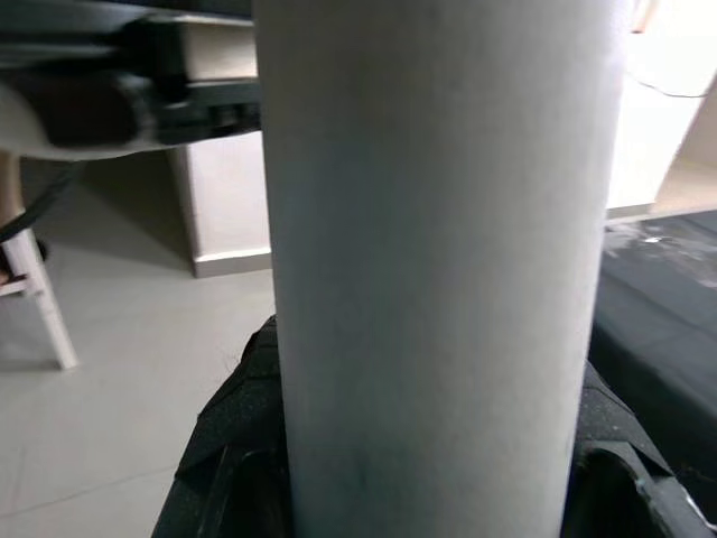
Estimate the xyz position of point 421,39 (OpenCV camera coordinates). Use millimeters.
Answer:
(6, -24, 48)

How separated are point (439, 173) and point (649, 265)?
51.5cm

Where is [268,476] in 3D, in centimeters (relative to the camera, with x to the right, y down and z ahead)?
(-1.2, 2.8, 6.0)

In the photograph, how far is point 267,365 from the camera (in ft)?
0.236

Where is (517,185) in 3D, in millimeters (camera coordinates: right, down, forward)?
(18, -9, 52)

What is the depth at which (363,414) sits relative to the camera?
0.055m

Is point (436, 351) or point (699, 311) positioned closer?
point (436, 351)

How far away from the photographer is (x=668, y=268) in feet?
1.550

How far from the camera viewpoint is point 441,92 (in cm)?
4.9

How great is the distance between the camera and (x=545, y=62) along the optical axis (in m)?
0.050

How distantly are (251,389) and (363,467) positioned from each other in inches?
0.84

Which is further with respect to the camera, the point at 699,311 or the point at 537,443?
the point at 699,311

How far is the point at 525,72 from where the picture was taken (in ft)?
0.164

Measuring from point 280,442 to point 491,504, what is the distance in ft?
0.092

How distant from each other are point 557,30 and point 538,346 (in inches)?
1.42

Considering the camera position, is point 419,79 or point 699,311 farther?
point 699,311

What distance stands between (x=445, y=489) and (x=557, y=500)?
1.7 cm

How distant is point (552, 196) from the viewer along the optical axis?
54 millimetres

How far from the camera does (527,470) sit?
56 millimetres

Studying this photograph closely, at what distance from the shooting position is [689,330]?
0.384m
